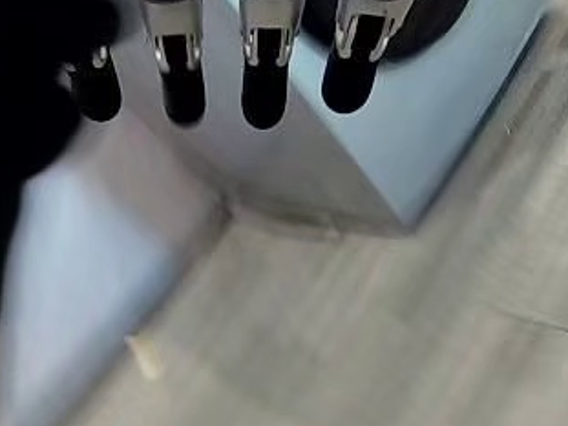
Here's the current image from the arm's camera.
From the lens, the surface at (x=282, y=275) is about 107.3 cm away.
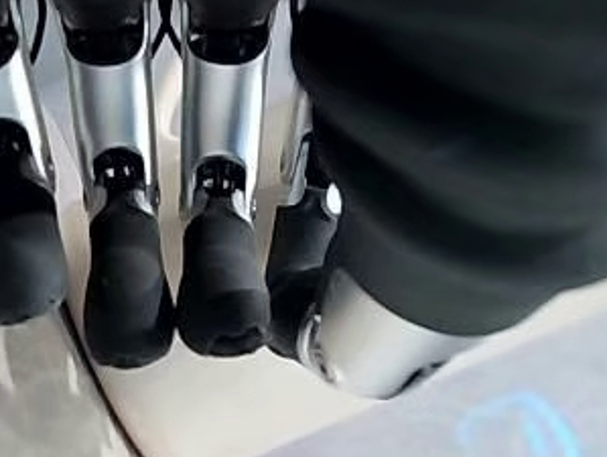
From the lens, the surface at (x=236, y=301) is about 12.4 cm away.
